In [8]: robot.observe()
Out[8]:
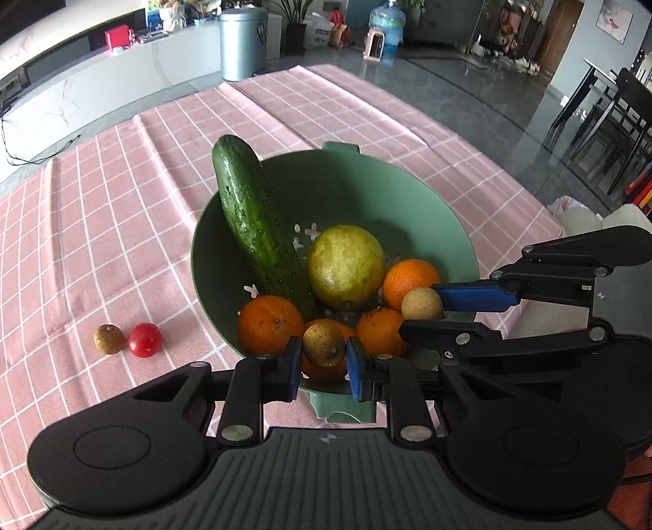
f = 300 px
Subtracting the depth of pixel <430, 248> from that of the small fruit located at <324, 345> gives -0.096 metres.
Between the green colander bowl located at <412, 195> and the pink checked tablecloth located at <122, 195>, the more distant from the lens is the pink checked tablecloth.
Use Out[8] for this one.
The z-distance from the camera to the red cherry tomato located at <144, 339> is 0.195 metres.
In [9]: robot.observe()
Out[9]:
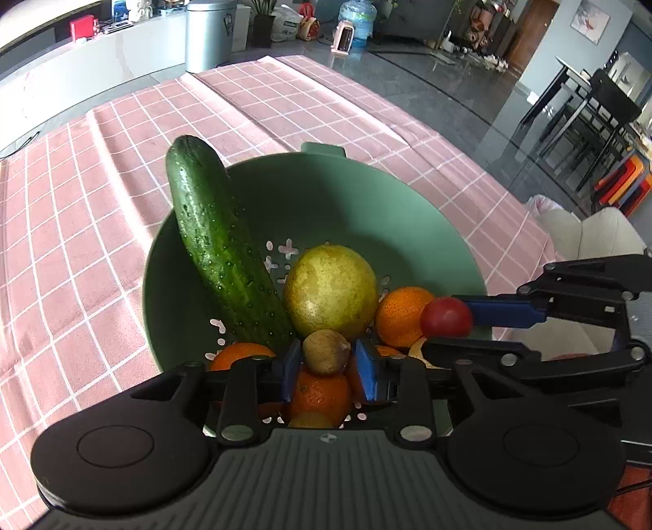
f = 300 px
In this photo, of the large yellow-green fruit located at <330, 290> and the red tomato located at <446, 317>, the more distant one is the large yellow-green fruit.
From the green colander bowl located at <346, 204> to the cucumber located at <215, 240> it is 0.118 metres.
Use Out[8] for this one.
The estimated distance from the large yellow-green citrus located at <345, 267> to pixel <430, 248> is 0.084 metres.
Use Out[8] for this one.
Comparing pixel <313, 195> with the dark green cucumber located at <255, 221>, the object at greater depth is pixel <313, 195>.
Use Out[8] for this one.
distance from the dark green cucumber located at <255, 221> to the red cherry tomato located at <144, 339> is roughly 0.123 metres
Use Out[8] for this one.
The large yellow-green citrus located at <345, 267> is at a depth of 0.210 metres.
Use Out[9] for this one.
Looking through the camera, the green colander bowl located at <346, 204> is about 0.229 metres away.
